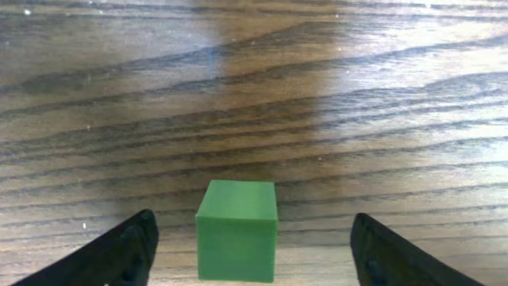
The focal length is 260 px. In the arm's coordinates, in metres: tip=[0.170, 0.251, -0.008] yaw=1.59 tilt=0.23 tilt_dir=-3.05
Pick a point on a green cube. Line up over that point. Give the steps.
Green cube: pixel (236, 229)
Where the gripper would land: (253, 225)
Gap right in the image ≈ -0.005 m
Gap up in the image ≈ 0.009 m
Image right, in the arm's axes = (cos(yaw), sin(yaw)) = (cos(1.59), sin(1.59)) = (-0.019, 1.000)
Image up, in the arm's axes = (-sin(yaw), cos(yaw)) = (-1.000, -0.019)
Move = gap right × image right + gap up × image up = -0.005 × (-0.019, 1.000) + 0.009 × (-1.000, -0.019) = (-0.009, -0.005) m
New position = tip + move = (0.170, 0.251) + (-0.009, -0.005) = (0.161, 0.246) m
Distance to move = √((-0.009)² + (-0.005)²) = 0.010 m
Already lined up (within 0.02 m)? 0.010 < 0.02, so yes
